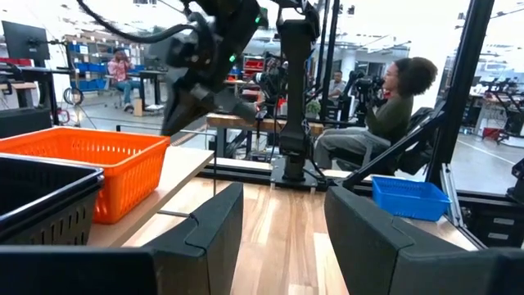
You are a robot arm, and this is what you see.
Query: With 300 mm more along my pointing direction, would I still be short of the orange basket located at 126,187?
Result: no
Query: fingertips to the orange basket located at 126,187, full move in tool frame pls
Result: left by 154 mm, then down by 75 mm, then forward by 148 mm
